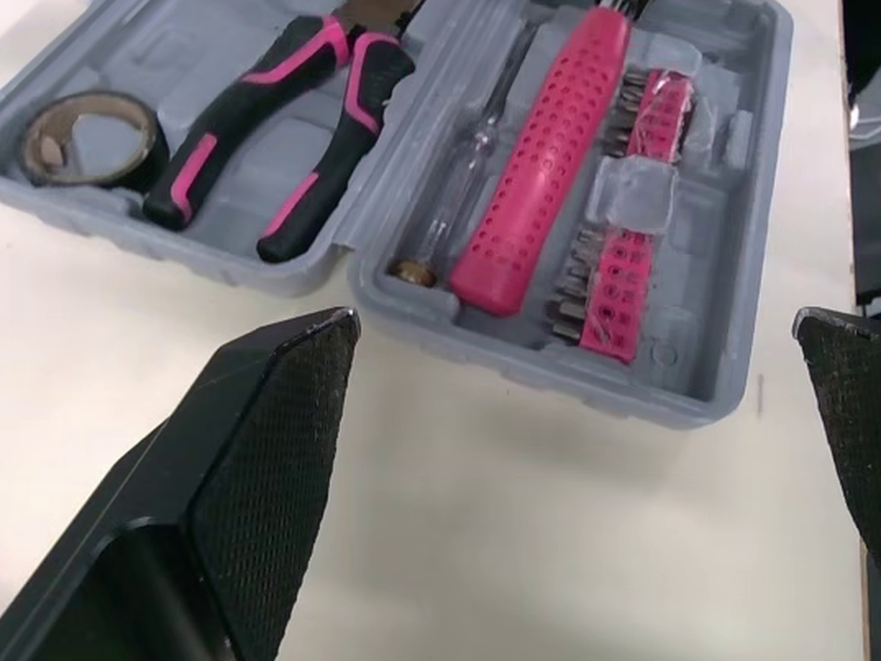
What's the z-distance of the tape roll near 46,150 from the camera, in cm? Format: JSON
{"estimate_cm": 20.5}
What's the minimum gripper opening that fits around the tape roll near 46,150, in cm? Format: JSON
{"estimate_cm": 4.4}
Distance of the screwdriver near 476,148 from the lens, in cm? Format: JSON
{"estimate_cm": 23.1}
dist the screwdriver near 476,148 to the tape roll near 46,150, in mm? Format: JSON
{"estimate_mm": 140}
